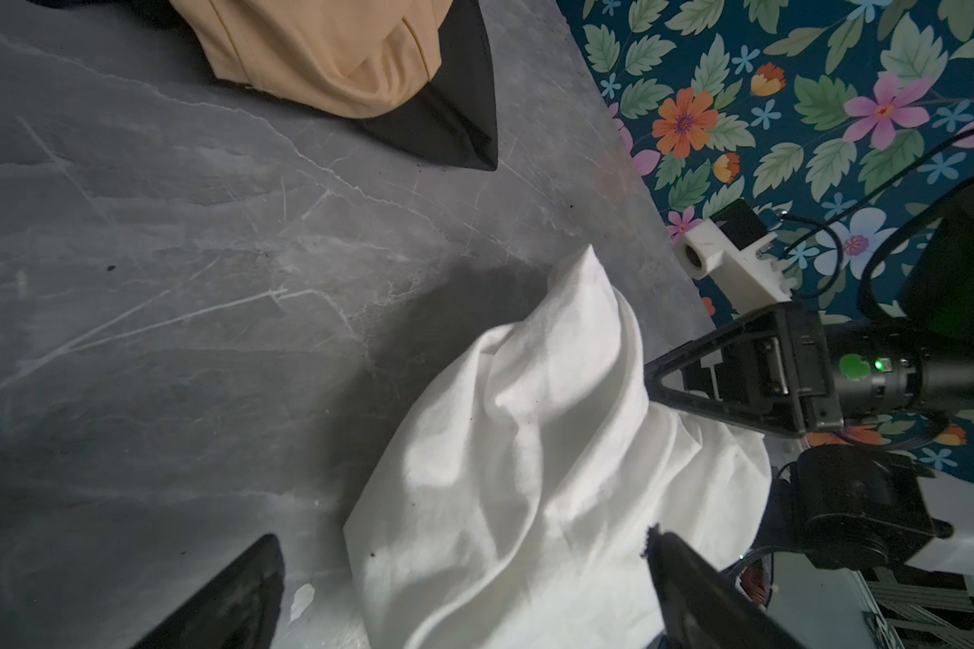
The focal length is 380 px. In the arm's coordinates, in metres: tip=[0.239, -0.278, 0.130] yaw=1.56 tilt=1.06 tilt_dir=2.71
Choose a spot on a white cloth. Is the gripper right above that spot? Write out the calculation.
White cloth: pixel (533, 466)
Spot straight below the gripper: (361, 551)
Offset right in the picture ≈ 0.056 m
Offset up in the picture ≈ 0.029 m
Picture right, in the arm's axes = (cos(yaw), sin(yaw)) = (cos(1.56), sin(1.56)) = (0.011, 1.000)
Picture up, in the arm's axes = (-sin(yaw), cos(yaw)) = (-1.000, 0.011)
Move = offset right * picture right + offset up * picture up = 0.056 * (0.011, 1.000) + 0.029 * (-1.000, 0.011) = (-0.028, 0.056) m
Target = tip + move = (0.239, -0.278) + (-0.028, 0.056) = (0.211, -0.222) m
Length of the move = sqrt((-0.028)^2 + 0.056^2) = 0.063 m
Lined up (within 0.02 m)? 0.063 >= 0.02, so no
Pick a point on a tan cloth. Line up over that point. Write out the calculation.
Tan cloth: pixel (346, 57)
Spot straight below the gripper: (361, 551)
Offset right in the picture ≈ -0.047 m
Offset up in the picture ≈ 0.209 m
Picture right, in the arm's axes = (cos(yaw), sin(yaw)) = (cos(1.56), sin(1.56)) = (0.011, 1.000)
Picture up, in the arm's axes = (-sin(yaw), cos(yaw)) = (-1.000, 0.011)
Move = offset right * picture right + offset up * picture up = -0.047 * (0.011, 1.000) + 0.209 * (-1.000, 0.011) = (-0.210, -0.045) m
Target = tip + move = (0.239, -0.278) + (-0.210, -0.045) = (0.029, -0.323) m
Length of the move = sqrt((-0.210)^2 + (-0.045)^2) = 0.215 m
Lined up to begin with (within 0.02 m)? 0.215 >= 0.02, so no
